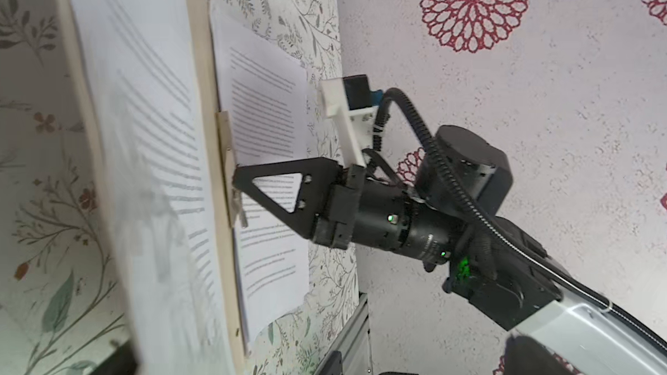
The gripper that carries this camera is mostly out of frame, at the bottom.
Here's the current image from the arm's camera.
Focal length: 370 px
I need to line up with the paper located at (259, 75). How far sideways? I need it in inches. Roughly is fine. Return JSON. Count left as positive.
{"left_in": 3}
Tell me the distance from the camera to the paper located at (259, 75). I need it in inches. Roughly is fine. Return JSON.
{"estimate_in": 18}
